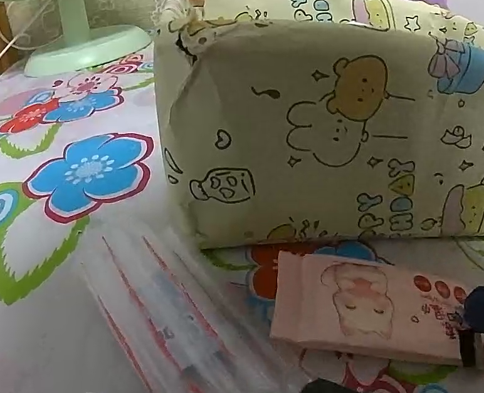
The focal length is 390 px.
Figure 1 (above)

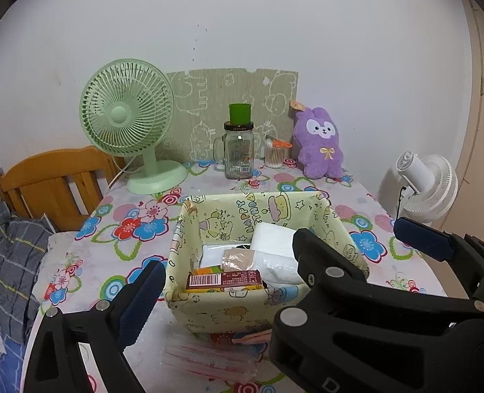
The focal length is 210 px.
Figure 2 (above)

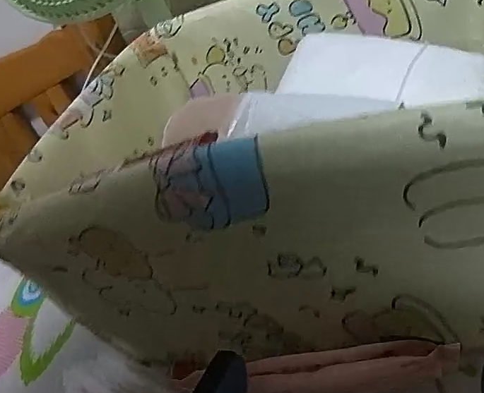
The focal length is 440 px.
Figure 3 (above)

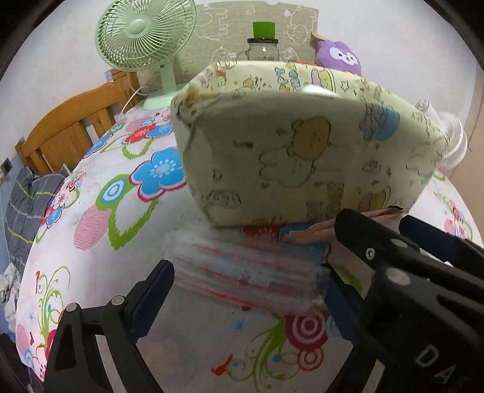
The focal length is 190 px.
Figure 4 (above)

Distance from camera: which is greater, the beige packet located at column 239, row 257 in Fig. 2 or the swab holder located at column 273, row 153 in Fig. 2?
The swab holder
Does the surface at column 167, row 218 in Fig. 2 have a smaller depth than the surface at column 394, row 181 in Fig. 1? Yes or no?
No
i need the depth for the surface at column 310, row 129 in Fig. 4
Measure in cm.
7.1 cm
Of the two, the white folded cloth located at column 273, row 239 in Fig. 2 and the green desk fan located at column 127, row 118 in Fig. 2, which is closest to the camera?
The white folded cloth
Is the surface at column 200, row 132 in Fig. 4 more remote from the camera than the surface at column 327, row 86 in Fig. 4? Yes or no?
No
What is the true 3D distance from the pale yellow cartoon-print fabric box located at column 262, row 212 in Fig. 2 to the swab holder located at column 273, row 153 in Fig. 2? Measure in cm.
31.4 cm
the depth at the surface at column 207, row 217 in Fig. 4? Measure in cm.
12.7 cm
